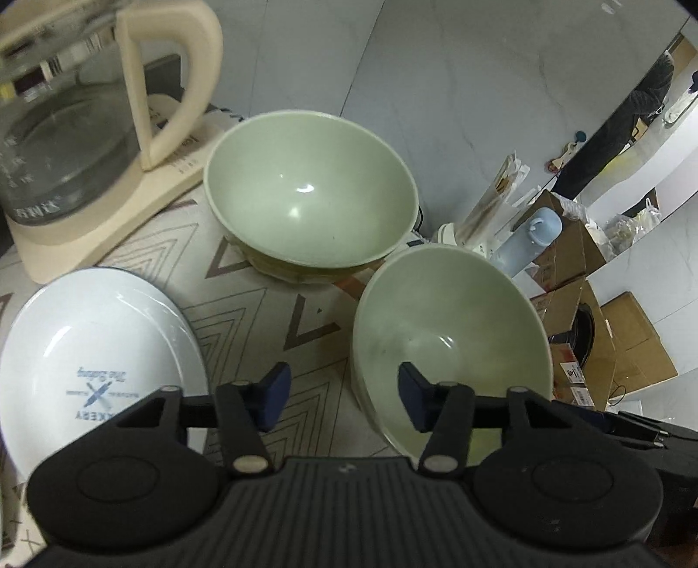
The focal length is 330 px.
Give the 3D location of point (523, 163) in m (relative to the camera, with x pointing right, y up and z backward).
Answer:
(0.432, 0.313, -0.661)

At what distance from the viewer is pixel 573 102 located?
1.571 feet

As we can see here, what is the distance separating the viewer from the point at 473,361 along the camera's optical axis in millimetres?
222

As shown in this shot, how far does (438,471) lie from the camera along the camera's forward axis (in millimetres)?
57

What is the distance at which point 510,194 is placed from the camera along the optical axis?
0.522 meters

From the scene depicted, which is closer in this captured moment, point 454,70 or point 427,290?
point 427,290

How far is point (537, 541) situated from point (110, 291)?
24.5cm

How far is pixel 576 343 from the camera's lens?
796 mm

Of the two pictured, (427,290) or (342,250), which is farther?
(342,250)

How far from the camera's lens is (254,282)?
24.0cm

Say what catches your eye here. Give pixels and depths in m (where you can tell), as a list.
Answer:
- white plate [96, 372]: 0.172 m
- glass kettle [66, 131]
- patterned cloth [262, 306]: 0.233 m

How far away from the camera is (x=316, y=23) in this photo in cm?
46.1

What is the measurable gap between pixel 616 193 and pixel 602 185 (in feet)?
0.499

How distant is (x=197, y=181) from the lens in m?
0.253

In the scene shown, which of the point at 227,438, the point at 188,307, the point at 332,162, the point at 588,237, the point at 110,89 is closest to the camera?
the point at 227,438

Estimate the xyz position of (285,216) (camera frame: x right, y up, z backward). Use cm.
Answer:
(-5.2, 6.6, -27.4)

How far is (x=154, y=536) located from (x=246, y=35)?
56.1 centimetres

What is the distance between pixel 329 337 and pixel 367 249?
0.074 m
